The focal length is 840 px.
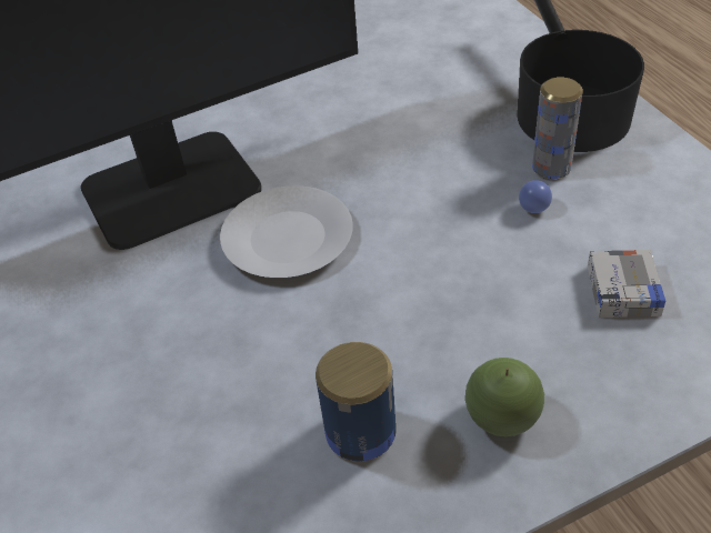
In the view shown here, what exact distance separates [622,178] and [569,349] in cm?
31.3

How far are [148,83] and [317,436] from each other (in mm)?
494

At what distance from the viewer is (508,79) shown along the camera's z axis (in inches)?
51.53

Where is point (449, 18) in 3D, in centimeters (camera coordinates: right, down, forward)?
(16.3, -43.1, 144.8)

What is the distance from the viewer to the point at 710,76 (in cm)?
256.7

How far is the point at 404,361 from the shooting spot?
0.940m

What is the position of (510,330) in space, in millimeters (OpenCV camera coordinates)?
(179, 74, 960)

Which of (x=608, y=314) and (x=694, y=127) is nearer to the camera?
(x=608, y=314)

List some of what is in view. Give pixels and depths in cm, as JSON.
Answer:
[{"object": "monitor", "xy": [98, 90], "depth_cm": 102.5}, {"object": "plate", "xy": [286, 231], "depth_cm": 109.6}, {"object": "ball", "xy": [534, 197], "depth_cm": 106.3}, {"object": "can", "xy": [357, 400], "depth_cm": 77.8}]

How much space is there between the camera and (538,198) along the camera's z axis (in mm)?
1062

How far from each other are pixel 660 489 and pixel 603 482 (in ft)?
2.977

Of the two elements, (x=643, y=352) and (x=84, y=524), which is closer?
(x=84, y=524)

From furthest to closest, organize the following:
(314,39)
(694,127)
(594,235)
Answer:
1. (694,127)
2. (314,39)
3. (594,235)

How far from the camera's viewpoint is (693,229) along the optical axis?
3.454ft

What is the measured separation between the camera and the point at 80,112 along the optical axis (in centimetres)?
103.2

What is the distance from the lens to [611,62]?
4.022 ft

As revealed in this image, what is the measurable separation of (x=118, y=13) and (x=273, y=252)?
33.7cm

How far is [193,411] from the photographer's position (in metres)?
0.913
